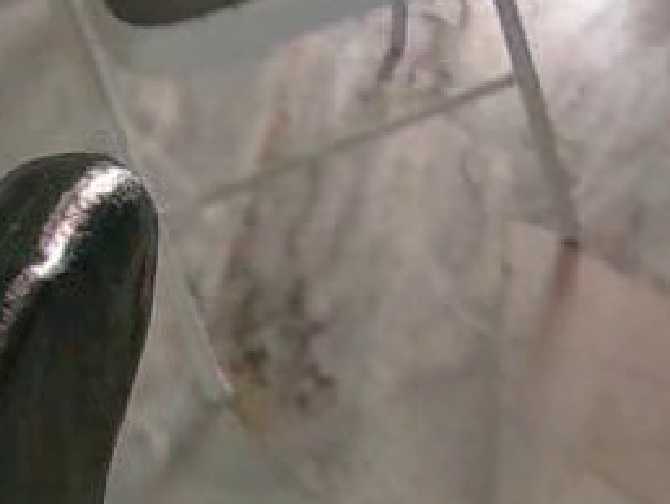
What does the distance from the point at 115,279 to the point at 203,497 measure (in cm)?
90.5

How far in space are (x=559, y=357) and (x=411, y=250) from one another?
20.6 centimetres

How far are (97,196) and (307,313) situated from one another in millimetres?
1004

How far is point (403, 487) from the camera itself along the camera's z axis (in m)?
0.948

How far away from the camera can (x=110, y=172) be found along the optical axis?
0.098 m

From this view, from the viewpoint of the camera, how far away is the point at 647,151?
3.912ft

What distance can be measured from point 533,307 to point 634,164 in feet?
0.797

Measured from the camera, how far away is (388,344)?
1055mm

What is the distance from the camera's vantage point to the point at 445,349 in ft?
3.413

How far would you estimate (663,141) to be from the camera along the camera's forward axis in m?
1.199

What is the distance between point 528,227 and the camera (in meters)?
1.135

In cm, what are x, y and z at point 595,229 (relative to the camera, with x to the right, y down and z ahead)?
(28.2, -2.3, 112.2)

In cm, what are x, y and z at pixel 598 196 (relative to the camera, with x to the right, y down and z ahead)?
(29.3, -6.1, 115.4)

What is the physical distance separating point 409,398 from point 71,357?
3.086 ft

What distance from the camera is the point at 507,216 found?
114.8cm

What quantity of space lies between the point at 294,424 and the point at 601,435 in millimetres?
282

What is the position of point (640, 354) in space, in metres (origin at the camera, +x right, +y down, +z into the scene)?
(0.294, 0.099, 1.005)

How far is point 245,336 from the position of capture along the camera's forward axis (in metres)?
1.085
